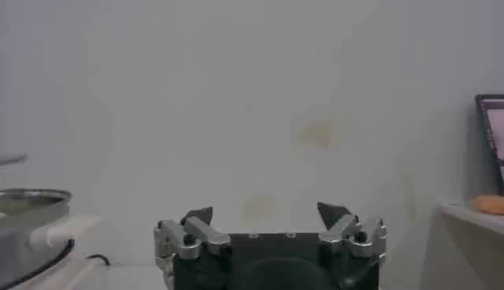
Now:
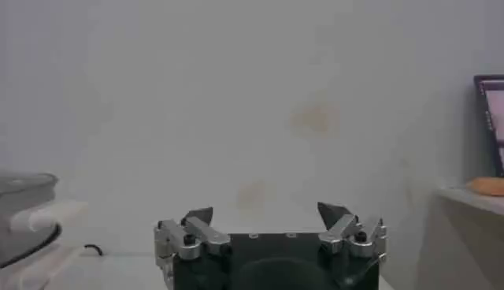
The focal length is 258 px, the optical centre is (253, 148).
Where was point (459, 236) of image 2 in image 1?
[461, 252]
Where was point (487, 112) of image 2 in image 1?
[488, 131]
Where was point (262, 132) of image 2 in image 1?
[267, 147]
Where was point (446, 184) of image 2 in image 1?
[448, 201]
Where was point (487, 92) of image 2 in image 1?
[488, 111]
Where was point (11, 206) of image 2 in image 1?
[31, 223]
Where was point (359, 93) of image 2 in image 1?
[362, 110]
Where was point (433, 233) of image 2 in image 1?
[435, 249]
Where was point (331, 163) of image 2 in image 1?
[335, 178]
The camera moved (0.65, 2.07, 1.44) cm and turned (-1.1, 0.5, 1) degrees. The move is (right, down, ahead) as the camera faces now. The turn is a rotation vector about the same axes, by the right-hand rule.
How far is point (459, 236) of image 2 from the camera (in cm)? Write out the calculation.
Same point in image 1: (461, 252)
Lens distortion: small
Without the rotation = (461, 252) rotated by (1.1, -0.5, -1) degrees = (458, 242)
Disparity in y = 242 - 236 = 6 px, too small to triangulate
Depth by eye ≈ 61.0 cm
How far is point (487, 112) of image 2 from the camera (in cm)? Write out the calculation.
Same point in image 1: (488, 131)
Lens distortion: small
Without the rotation = (488, 131) rotated by (1.1, -0.5, -1) degrees = (484, 122)
Disparity in y = 122 - 112 = 10 px
Pixels from centre = 122 - 148 = -26 px
Depth = (focal length * move down - pixels from centre * move ahead) / disparity = (258 * 2.07 - (-26) * 1.44) / 10 = (534.06 - (-37.44)) / 10 = 571.5 / 10 = 57.1 cm
